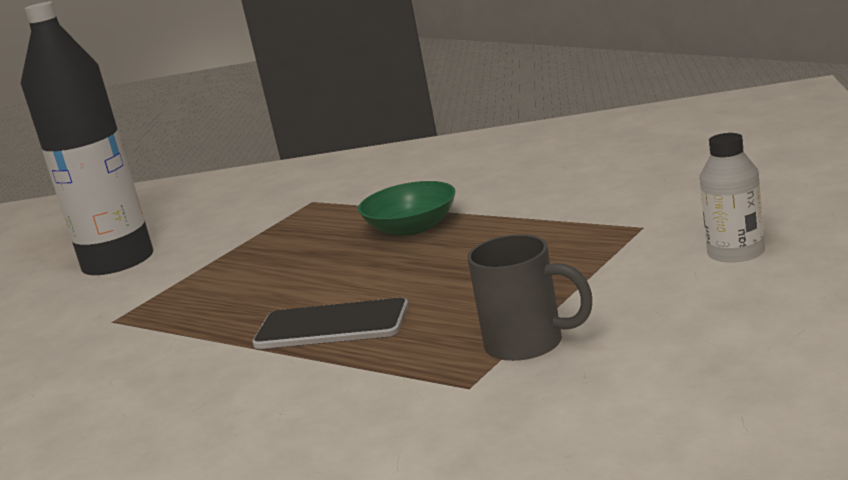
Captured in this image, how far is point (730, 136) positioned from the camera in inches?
41.53

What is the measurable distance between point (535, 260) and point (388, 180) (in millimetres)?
555

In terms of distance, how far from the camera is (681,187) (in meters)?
1.268

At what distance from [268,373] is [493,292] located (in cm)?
22.8

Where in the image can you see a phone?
(332, 323)

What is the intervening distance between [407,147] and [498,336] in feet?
2.166

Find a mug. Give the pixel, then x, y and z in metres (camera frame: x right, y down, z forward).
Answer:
(521,296), at (0.080, 0.047, 0.952)

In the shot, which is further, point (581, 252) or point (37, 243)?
point (37, 243)

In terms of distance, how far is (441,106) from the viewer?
14.523 ft

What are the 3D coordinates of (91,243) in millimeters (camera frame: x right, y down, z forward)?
(-385, 4, 1337)

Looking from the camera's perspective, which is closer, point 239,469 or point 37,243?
point 239,469

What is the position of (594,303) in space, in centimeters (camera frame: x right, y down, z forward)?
(15.5, 5.8, 104.8)

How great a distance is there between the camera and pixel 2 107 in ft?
19.585

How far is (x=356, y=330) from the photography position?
3.501ft

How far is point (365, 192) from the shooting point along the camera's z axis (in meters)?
1.450

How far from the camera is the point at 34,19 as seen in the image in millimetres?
1268

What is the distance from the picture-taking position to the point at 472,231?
1.261 m

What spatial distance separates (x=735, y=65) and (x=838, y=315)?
3422mm

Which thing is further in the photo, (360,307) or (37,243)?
(37,243)
